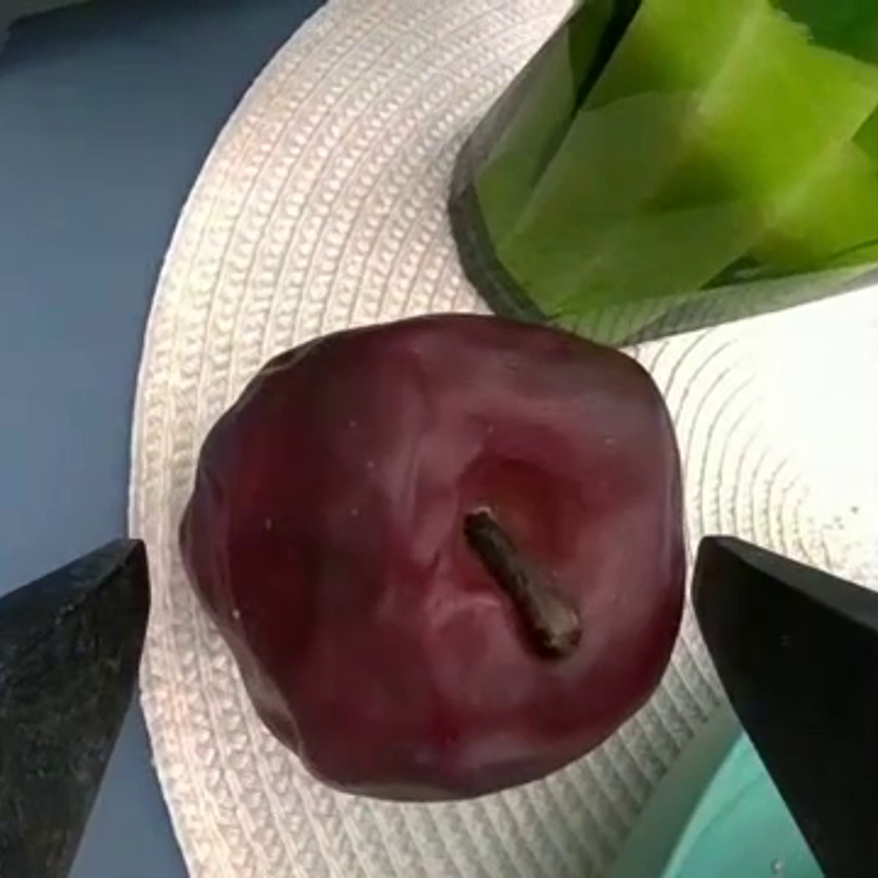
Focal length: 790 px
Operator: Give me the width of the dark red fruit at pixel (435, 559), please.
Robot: 6.5 cm.
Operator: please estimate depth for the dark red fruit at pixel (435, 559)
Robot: 8.6 cm.
